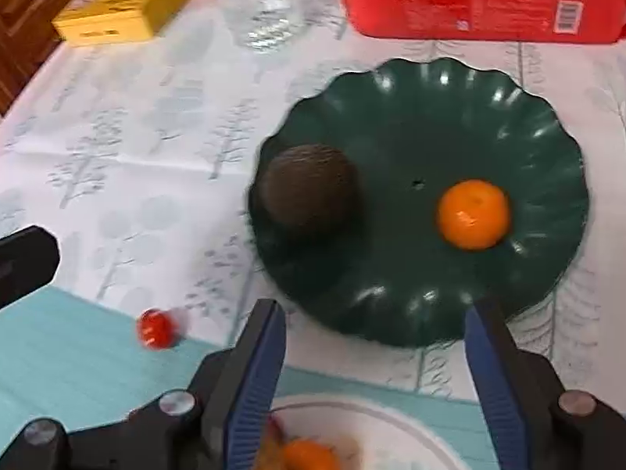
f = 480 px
Does the dark green scalloped dish @ x=418, y=130 surpass 0.1 m in width?
A. Yes B. No

A

Could you check which is nearer to the camera, the yellow box @ x=114, y=9 or the dark green scalloped dish @ x=418, y=130?
A. the yellow box B. the dark green scalloped dish

B

